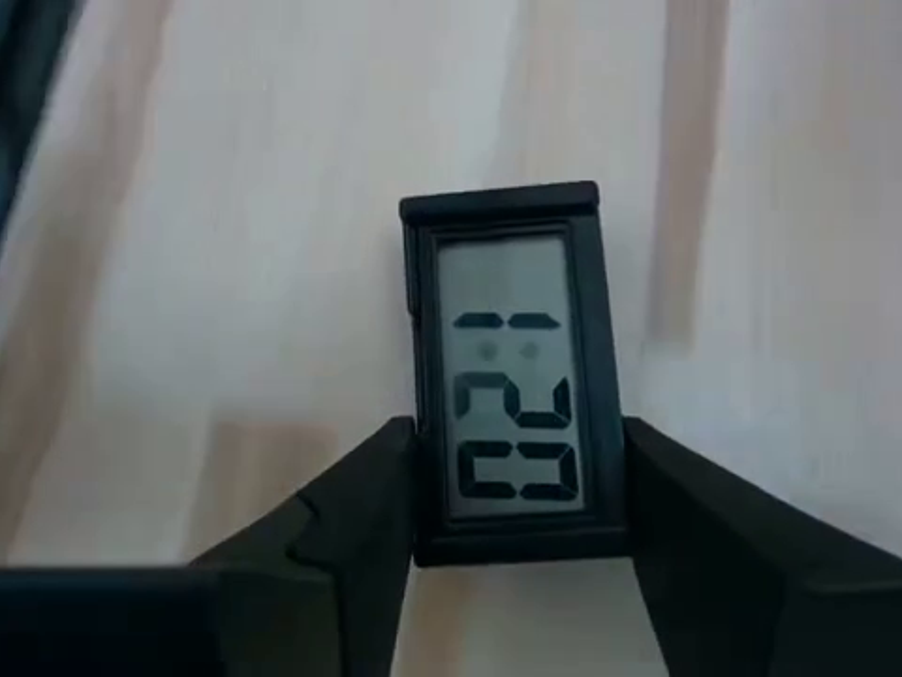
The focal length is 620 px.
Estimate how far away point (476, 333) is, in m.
0.098
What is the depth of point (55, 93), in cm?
12.3
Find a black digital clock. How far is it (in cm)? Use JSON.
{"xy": [519, 471], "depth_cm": 9.4}
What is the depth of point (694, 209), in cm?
11.0
